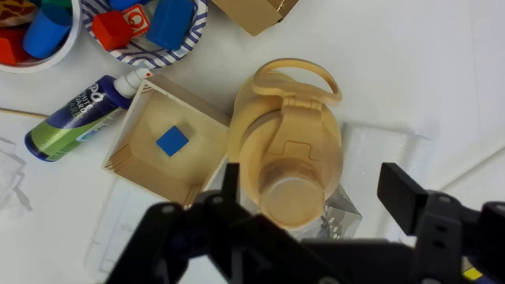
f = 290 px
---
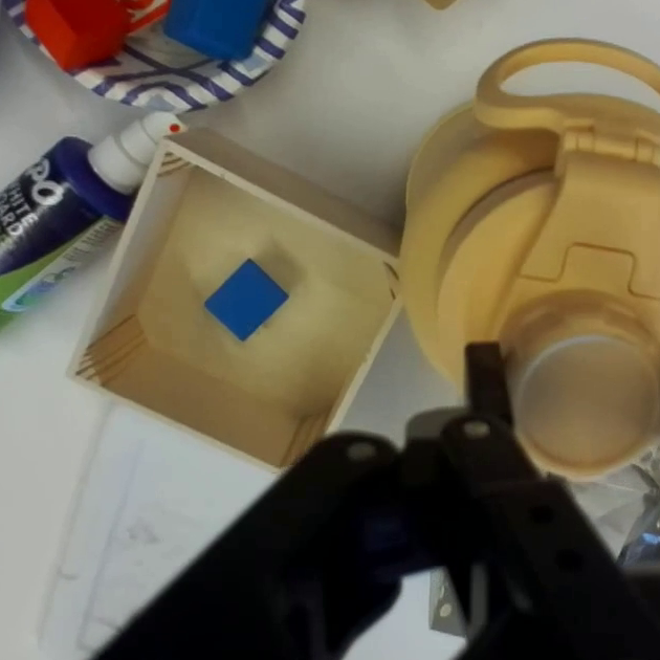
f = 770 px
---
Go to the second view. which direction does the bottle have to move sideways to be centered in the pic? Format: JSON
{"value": "right"}
